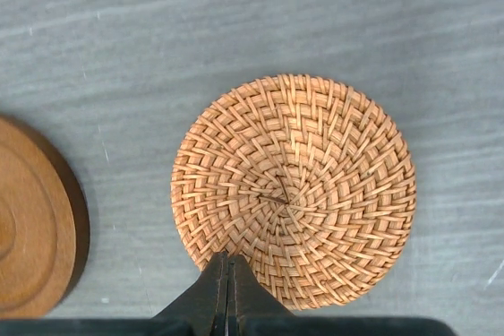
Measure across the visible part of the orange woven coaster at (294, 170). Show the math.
True size ≈ 9.4 cm
Edges: (185, 137), (407, 237)
Apparent size = √((407 − 185)² + (237 − 137)²) = 243 px
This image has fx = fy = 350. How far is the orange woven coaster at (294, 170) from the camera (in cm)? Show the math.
Distance from the camera = focal length × true size ÷ apparent size = 350 × 9.4 ÷ 243 = 13.5 cm
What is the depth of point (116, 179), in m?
0.162
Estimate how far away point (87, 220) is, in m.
0.167
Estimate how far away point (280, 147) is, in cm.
13.7
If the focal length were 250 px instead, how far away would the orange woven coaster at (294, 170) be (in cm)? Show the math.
Distance from the camera = focal length × true size ÷ apparent size = 250 × 9.4 ÷ 243 = 9.7 cm
